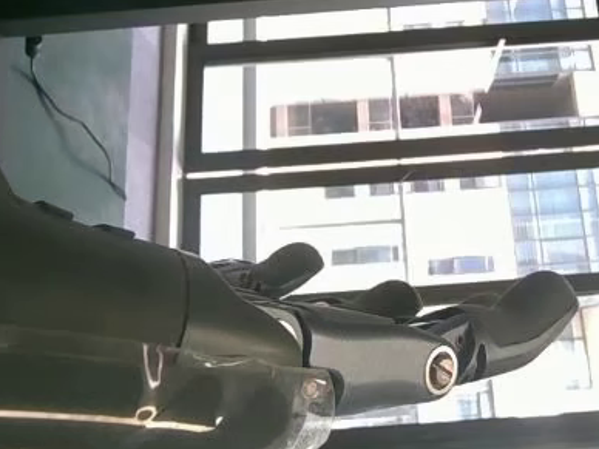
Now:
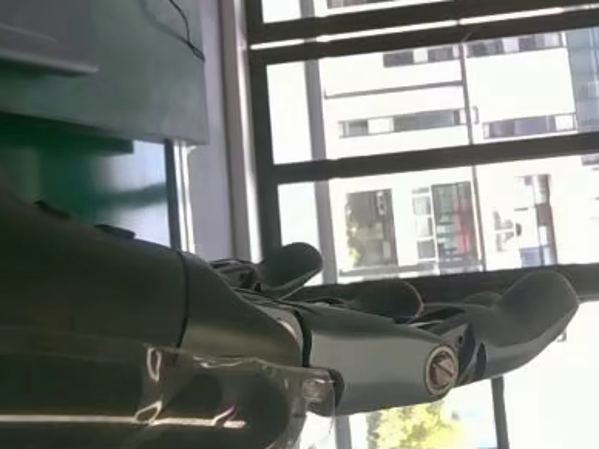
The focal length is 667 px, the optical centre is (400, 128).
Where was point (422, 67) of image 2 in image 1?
[363, 200]
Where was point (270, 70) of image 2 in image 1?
[205, 200]
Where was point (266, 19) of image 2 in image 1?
[205, 149]
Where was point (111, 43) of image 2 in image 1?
[23, 183]
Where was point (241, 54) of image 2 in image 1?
[176, 183]
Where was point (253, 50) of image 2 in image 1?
[189, 179]
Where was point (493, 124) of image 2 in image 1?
[432, 261]
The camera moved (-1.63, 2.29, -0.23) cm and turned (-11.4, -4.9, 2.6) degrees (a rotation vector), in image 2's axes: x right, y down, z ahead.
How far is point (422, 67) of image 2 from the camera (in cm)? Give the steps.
In image 1: (363, 200)
Lens distortion: small
Corrected for the turn = (363, 200) rotated by (11.4, 4.9, -2.6) degrees = (421, 67)
Disparity in x = 421 - 422 = -1 px, too small to triangulate
Depth by eye ≈ 309.8 cm
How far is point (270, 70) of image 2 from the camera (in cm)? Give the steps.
In image 1: (205, 200)
Lens distortion: small
Corrected for the turn = (205, 200) rotated by (11.4, 4.9, -2.6) degrees = (267, 74)
Disparity in y = 74 - 70 = 4 px, too small to triangulate
Depth by eye ≈ 322.3 cm
